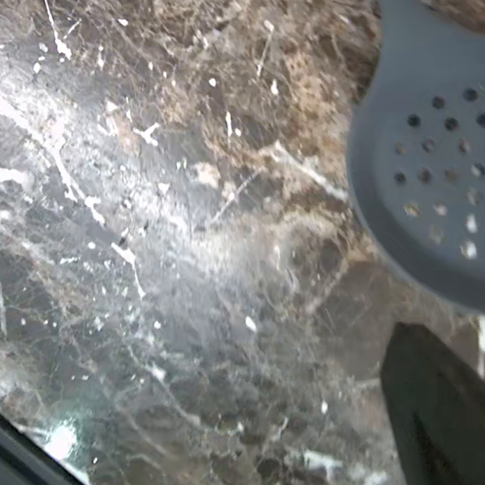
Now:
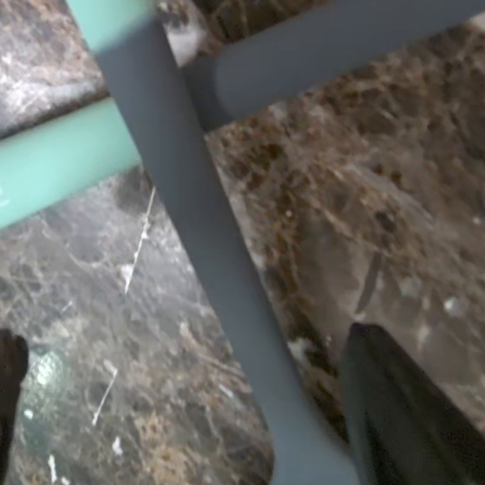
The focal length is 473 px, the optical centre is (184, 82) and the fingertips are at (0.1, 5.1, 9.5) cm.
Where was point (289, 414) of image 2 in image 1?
[402, 2]
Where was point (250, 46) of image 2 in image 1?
out of view
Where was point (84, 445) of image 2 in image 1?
[252, 95]
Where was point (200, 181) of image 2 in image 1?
out of view
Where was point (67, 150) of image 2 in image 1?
out of view
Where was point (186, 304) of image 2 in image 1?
out of view
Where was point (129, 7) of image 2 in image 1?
out of view
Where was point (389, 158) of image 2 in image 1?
out of view
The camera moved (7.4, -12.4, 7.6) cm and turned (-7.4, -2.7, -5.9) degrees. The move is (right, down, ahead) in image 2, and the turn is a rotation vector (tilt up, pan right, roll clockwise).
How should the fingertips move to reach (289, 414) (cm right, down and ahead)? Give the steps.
Same point in image 1: (402, 2)
Lens distortion: small
Corrected for the turn = (402, 2) rotated by (7.4, 2.7, 5.9) degrees = (447, -40)
Disparity in y = -40 - 414 = -454 px
Pixels from centre = -40 - 82 = -122 px
Depth = (focal length · move down - pixels from centre · move ahead) / disparity = (473 · (-12.4) - (-122) · 7.6) / (-454) = (-5865.2 - (-927.2)) / (-454) = -4938 / (-454) = 10.9 cm
Right of the camera ≈ 2.4 cm
Down from the camera ≈ 7.2 cm
Offset = (right, down, depth) - fingertips = (2.4, 7.2, 10.9) - (0.1, 5.1, 9.5) = (2.3, 2.1, 1.4) cm
Would the fingertips close on that exact spot? no
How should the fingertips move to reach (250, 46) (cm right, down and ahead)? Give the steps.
Same point in image 1: out of view, so can't triangulate
Depth ≈ 9.0 cm
Right of the camera = (x - centre x) · depth / focal length = (250 - 184) · 9.0 / 473 = 1.3 cm
Down from the camera = (y - centre y) · depth / focal length = (46 - 82) · 9.0 / 473 = -0.7 cm
Offset = (right, down, depth) - fingertips = (1.3, -0.7, 9.0) - (0.1, 5.1, 9.5) = (1.2, -5.8, -0.5) cm
Would the fingertips close on that exact spot? no
